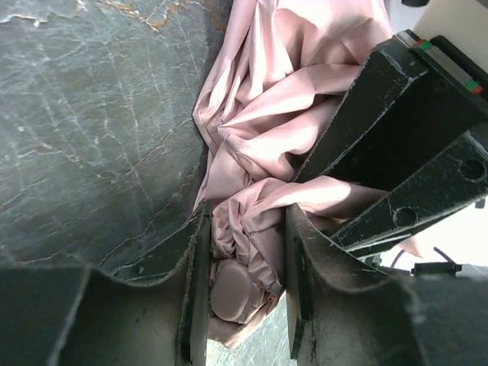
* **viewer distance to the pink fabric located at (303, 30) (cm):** 15.2
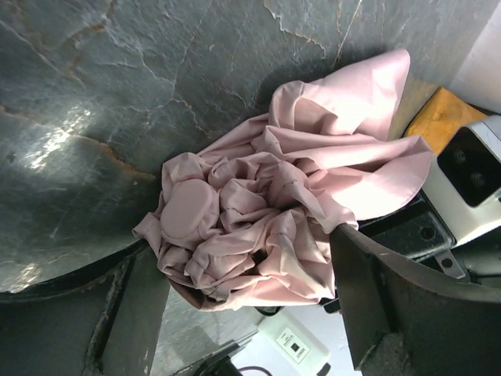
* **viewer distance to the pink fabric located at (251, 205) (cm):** 11.9
